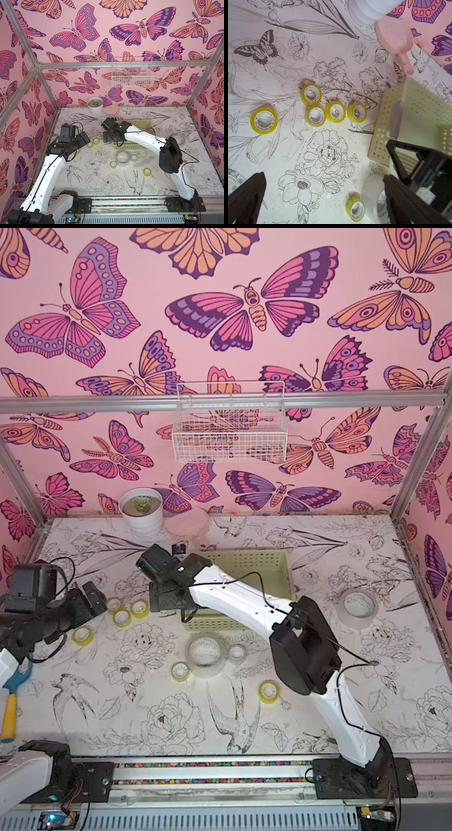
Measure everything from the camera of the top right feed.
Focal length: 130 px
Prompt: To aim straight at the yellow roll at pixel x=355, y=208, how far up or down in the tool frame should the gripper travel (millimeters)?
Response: down by 242 millimetres

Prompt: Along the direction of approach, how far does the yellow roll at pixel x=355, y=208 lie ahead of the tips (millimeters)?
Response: 104 millimetres

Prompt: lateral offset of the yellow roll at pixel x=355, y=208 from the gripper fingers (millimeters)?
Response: right by 75 millimetres

